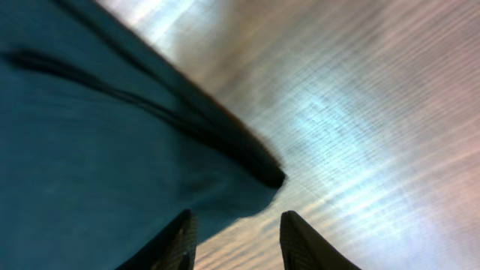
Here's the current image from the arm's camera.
Please report the left/right offset of the garment located at <106, 168> from the gripper.

7.8 cm to the left

The garment located at <106, 168> — how far ahead of the fingertips along the approach axis?

Around 5.0 cm

